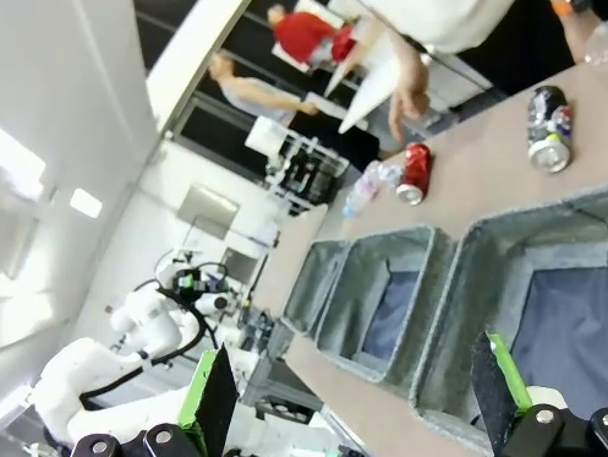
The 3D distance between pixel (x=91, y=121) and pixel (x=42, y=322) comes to 2.24 metres.
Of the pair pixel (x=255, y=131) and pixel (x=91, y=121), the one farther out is pixel (x=255, y=131).
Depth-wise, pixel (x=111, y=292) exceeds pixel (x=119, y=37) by 2.46 metres.
